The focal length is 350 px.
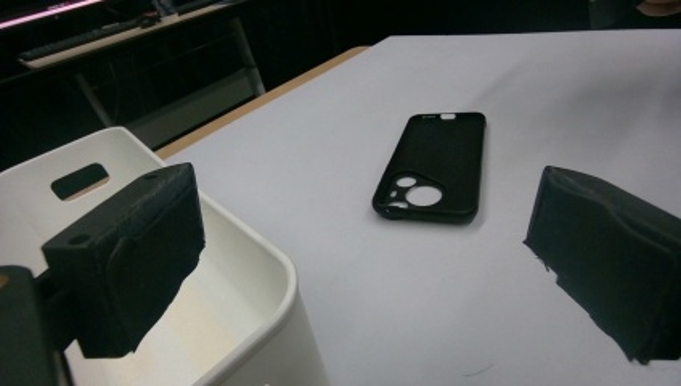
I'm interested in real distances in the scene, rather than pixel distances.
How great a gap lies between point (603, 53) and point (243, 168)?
0.465 m

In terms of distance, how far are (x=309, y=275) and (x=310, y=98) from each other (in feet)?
1.126

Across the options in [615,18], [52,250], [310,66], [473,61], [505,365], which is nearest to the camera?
[52,250]

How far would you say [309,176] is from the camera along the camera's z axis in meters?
0.352

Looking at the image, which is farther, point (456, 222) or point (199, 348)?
point (456, 222)

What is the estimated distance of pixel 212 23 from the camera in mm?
1151

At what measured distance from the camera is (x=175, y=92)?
1.812 meters

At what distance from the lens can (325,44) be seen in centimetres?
260.9

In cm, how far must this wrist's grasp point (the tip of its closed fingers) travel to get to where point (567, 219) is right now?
5.4

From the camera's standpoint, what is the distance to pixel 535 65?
0.448 m

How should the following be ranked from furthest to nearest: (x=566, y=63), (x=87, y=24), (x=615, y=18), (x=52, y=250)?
(x=87, y=24) > (x=566, y=63) > (x=615, y=18) > (x=52, y=250)

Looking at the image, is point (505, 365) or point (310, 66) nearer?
point (505, 365)

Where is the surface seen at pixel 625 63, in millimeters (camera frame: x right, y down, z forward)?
(330, -150, 400)

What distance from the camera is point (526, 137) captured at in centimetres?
32.4

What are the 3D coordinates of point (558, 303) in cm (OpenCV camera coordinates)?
(12.1, 6.1, 19.2)

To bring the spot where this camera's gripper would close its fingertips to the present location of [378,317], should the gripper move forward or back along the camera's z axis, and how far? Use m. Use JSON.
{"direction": "forward", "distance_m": 0.097}

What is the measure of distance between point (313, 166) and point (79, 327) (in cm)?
30.7

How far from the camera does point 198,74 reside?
6.114 ft

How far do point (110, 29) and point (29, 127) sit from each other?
20.43 inches

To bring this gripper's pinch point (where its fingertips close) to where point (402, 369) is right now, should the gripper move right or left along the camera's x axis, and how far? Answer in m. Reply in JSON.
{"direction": "right", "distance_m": 0.022}

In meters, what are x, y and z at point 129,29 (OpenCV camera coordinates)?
(-0.788, -0.610, 1.289)

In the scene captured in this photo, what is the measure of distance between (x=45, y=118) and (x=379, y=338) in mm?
1755

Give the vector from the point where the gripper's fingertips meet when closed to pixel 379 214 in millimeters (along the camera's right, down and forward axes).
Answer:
(21, 15, 167)

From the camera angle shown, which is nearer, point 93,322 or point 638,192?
point 93,322

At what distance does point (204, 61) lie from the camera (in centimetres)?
185.9

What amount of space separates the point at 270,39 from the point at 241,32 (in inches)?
23.90

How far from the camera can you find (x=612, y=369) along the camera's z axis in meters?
0.162
